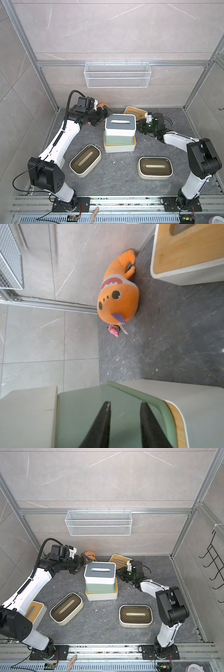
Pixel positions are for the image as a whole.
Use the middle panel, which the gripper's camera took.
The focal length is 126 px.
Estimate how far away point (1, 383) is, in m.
0.56
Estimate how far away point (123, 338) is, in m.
0.43
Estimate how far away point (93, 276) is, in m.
0.49
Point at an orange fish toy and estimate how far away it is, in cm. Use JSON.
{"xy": [119, 301], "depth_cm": 29.6}
